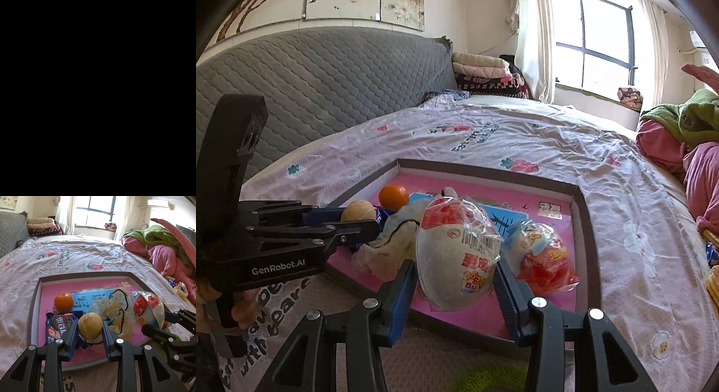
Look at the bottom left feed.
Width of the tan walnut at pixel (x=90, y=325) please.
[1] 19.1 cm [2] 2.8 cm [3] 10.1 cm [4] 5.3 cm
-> [2]
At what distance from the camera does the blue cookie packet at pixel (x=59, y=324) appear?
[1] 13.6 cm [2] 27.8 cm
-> [1]
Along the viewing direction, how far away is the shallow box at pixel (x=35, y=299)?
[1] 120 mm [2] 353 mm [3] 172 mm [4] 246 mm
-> [3]
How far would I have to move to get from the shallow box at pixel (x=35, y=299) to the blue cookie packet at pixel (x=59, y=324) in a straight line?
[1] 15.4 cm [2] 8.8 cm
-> [2]
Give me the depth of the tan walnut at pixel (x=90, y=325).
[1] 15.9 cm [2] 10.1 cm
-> [2]
